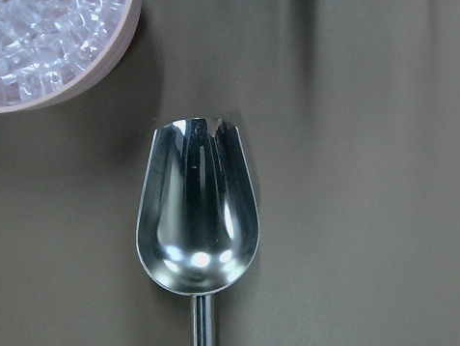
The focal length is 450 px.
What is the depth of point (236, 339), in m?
0.397
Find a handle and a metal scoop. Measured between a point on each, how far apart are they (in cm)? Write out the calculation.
Handle: pixel (201, 302), depth: about 35.2 cm
Metal scoop: pixel (197, 235), depth: about 36.9 cm
Difference in the image plane: about 5.1 cm
Depth difference = 36.9 - 35.2 = 1.7 cm
Distance = sqrt(difference in the image plane^2 + depth difference^2) = sqrt(5.1^2 + 1.7^2) = 5.4 cm
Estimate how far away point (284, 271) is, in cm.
39.8
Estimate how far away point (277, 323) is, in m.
0.398
